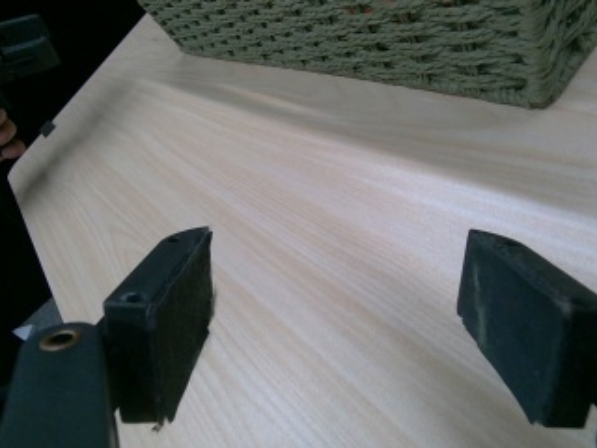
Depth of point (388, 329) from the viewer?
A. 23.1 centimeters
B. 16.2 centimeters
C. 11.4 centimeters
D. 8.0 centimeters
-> B. 16.2 centimeters
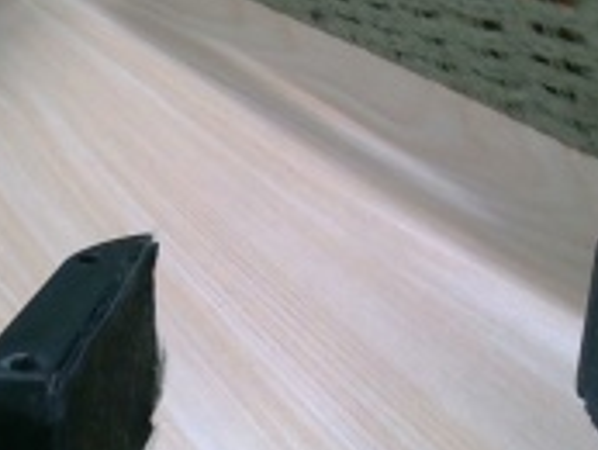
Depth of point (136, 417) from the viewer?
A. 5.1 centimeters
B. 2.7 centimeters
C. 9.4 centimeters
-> C. 9.4 centimeters
